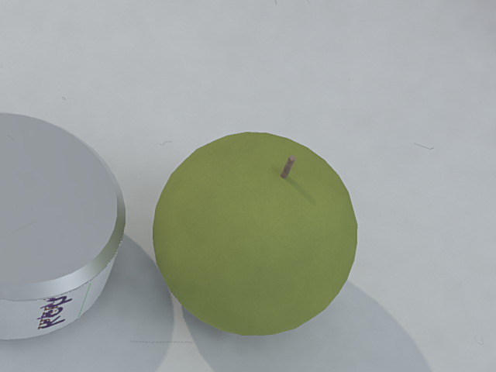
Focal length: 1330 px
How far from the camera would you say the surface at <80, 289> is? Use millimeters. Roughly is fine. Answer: 473 mm.
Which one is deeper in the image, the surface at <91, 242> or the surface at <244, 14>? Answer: The surface at <244, 14>.
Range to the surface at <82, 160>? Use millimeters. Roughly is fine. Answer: 501 mm.
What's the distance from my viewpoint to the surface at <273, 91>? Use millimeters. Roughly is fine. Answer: 603 mm.
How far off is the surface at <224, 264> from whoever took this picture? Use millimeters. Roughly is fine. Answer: 467 mm.
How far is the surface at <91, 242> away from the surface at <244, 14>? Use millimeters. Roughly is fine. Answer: 189 mm.
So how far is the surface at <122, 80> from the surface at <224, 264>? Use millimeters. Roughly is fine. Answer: 143 mm.
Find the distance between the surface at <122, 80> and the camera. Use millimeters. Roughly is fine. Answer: 580 mm.
